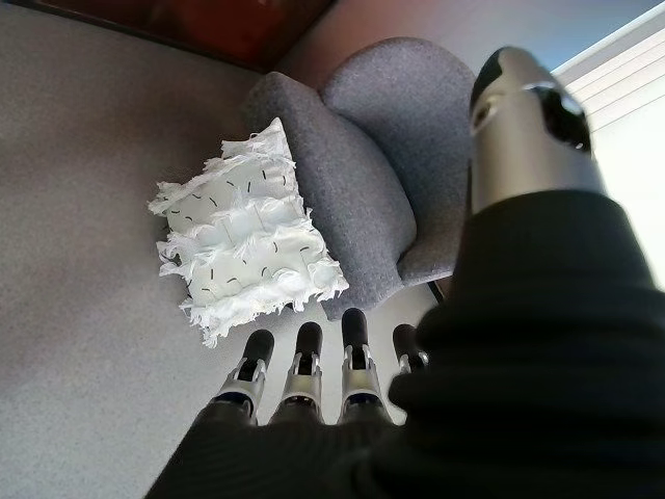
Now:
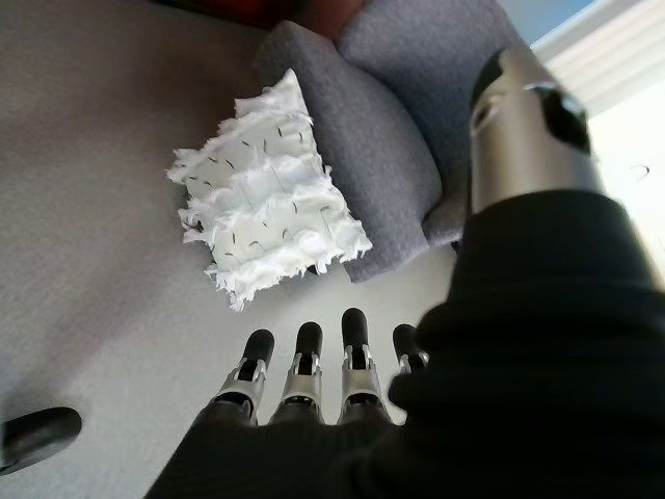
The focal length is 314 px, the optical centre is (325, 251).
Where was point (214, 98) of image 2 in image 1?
[201, 134]
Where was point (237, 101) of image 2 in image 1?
[224, 142]
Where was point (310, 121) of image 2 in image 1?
[293, 165]
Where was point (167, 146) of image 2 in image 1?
[151, 179]
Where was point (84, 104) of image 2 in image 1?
[69, 135]
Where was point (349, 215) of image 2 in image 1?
[328, 256]
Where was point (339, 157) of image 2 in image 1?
[319, 199]
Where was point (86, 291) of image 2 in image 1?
[53, 325]
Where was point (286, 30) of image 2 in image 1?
[274, 81]
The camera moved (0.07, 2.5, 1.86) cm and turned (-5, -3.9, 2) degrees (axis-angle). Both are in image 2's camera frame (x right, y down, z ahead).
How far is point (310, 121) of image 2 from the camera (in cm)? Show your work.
Match in image 1: (293, 165)
Lens distortion: small
Without the rotation = (293, 165) rotated by (5, 3.9, -2) degrees = (310, 136)
Shift in y = 136 - 121 = 15 px
Pixels from centre = 136 - 251 = -115 px
Depth = (focal length * move down - pixels from centre * move ahead) / shift = (314 * 2.5 - (-115) * 1.86) / 15 = (785 - (-213.9)) / 15 = 998.9 / 15 = 66.6 cm
